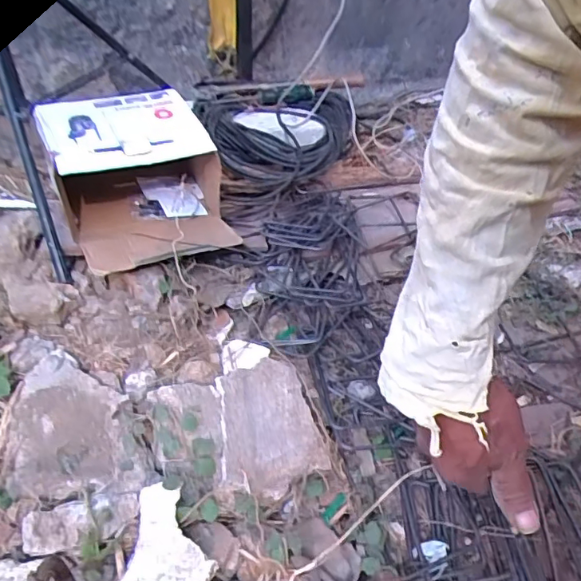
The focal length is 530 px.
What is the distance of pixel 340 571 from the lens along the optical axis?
47.3 cm

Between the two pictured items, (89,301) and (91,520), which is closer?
(91,520)

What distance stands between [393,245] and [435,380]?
0.53 metres

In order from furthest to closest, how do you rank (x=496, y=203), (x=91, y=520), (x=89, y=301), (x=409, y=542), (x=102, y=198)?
1. (x=102, y=198)
2. (x=89, y=301)
3. (x=409, y=542)
4. (x=91, y=520)
5. (x=496, y=203)

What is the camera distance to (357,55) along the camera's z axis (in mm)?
1221

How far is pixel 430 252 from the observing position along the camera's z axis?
0.33 meters

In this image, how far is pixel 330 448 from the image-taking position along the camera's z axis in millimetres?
564

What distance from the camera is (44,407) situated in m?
0.55

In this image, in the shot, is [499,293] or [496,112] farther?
[499,293]

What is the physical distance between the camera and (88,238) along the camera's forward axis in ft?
2.53

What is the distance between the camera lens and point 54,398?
0.55 metres

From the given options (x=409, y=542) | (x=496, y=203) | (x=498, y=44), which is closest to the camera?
(x=498, y=44)

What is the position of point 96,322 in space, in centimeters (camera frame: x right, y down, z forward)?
(-24.6, 4.0, 67.3)

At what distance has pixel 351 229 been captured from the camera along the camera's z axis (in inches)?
34.45

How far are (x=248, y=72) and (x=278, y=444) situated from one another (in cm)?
85.7

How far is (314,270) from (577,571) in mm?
489

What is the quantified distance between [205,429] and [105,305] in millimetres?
264

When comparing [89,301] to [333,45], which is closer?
[89,301]

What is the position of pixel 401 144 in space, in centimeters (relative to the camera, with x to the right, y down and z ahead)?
(22.8, -30.0, 108.4)

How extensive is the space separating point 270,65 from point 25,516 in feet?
3.22

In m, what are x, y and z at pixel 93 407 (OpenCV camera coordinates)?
(-0.205, 0.122, 0.551)

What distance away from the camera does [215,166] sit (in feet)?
2.61

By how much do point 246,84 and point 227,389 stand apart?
69.6 centimetres
